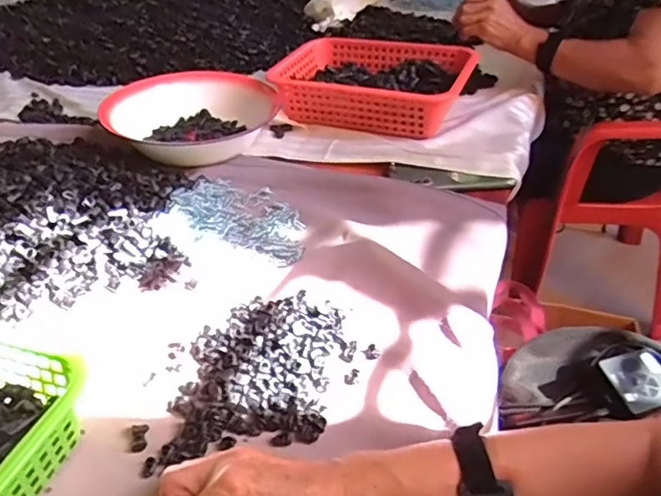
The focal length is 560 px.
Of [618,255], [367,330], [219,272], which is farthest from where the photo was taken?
[618,255]

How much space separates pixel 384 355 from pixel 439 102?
1.498ft

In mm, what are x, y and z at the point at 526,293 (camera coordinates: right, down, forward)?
(404, 94, 1154)

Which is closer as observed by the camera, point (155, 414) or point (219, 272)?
point (155, 414)

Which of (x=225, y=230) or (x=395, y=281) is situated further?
(x=225, y=230)

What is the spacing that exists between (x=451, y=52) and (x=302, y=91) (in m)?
0.31

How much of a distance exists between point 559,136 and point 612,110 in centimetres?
11.3

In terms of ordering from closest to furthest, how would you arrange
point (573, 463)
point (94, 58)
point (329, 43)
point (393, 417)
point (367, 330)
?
point (573, 463)
point (393, 417)
point (367, 330)
point (329, 43)
point (94, 58)

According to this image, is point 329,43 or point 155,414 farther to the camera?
point 329,43

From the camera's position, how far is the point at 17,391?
459 mm

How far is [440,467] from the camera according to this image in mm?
384

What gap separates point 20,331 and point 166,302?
14.6cm

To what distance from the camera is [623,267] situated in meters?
1.80

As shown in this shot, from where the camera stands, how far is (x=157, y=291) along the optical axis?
0.61 m

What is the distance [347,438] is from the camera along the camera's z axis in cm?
45.6

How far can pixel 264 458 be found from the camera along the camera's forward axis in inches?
14.99

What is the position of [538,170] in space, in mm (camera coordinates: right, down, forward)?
(457, -169, 1226)

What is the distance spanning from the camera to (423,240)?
2.223 ft

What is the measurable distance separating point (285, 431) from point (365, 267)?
0.20 m

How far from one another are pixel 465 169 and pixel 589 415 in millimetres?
363

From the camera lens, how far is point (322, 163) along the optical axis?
2.743 ft

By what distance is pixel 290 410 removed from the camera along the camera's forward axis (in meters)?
0.47

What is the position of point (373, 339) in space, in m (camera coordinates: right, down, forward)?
(0.041, 0.087, 0.533)
